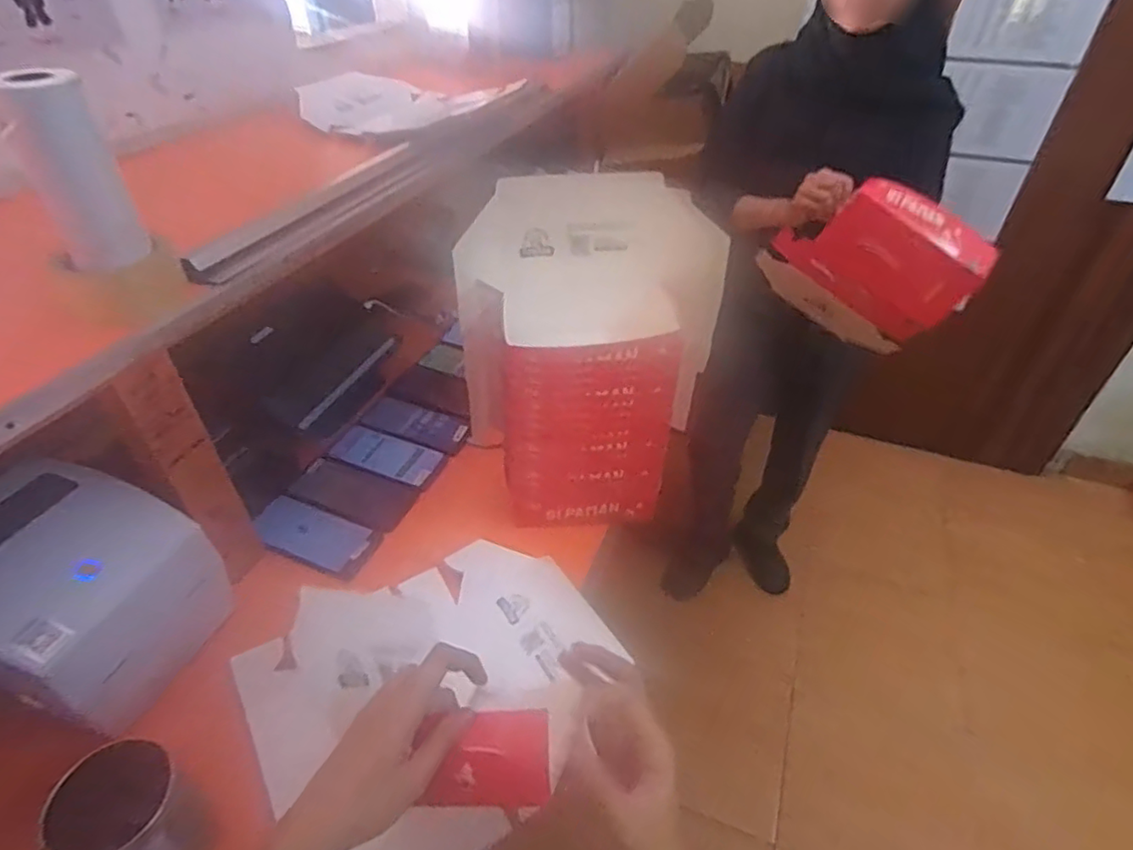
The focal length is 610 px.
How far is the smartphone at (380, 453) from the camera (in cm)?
87.1
